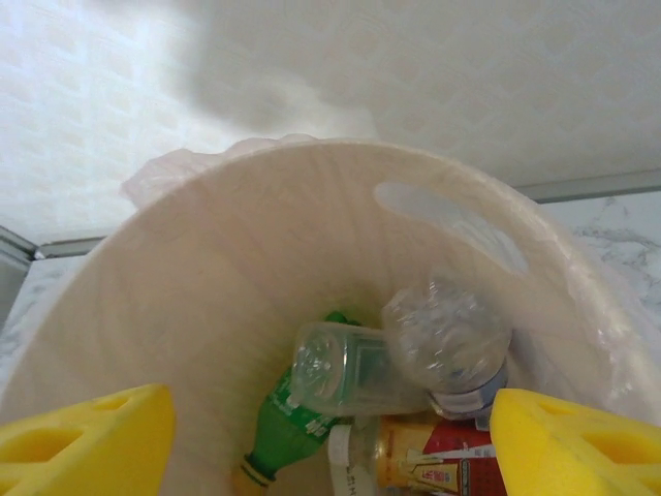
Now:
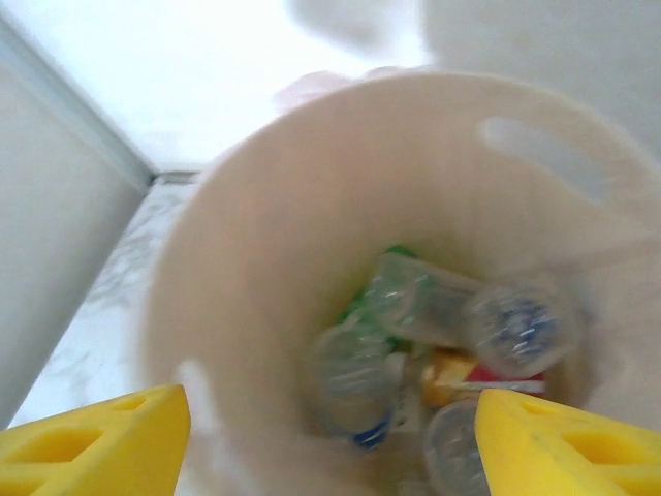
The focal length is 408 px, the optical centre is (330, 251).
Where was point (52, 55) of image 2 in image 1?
out of view
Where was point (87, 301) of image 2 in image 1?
out of view
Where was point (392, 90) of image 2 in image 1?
[269, 164]
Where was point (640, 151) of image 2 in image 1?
[552, 228]
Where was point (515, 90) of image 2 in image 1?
[406, 157]
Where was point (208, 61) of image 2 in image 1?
[67, 124]
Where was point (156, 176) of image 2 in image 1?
[38, 249]
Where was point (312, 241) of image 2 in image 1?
[213, 334]
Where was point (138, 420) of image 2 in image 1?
on the gripper
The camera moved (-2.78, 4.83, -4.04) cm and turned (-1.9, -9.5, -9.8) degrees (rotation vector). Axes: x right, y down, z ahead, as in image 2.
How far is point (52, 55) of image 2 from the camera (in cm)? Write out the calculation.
In image 1: out of view, so can't triangulate
Estimated depth ≈ 61.8 cm
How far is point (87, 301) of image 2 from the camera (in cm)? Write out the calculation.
In image 1: out of view, so can't triangulate
Estimated depth ≈ 68.3 cm
